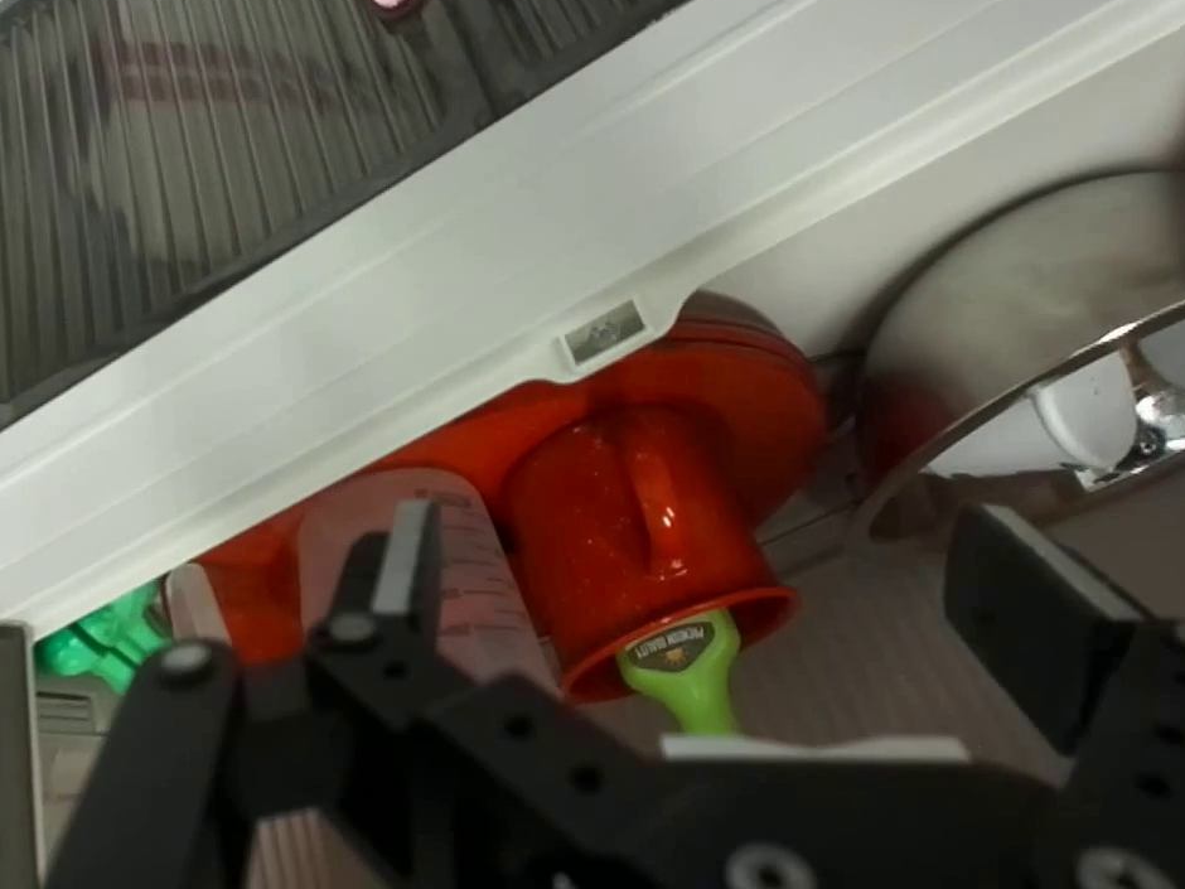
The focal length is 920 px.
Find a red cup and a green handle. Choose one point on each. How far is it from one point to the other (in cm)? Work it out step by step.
Red cup: pixel (590, 550), depth: about 31.3 cm
Green handle: pixel (697, 675), depth: about 31.3 cm
Offset across the image: about 5.6 cm
Depth offset = 31.3 - 31.3 = 0.0 cm
Distance = sqrt(offset across the image^2 + depth offset^2) = sqrt(5.6^2 + 0.0^2) = 5.6 cm
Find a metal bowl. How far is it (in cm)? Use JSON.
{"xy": [1068, 251], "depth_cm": 28.4}
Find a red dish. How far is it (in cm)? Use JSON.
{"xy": [760, 404], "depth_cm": 32.8}
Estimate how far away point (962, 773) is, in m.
0.095
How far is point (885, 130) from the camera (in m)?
0.202
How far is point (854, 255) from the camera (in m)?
0.326
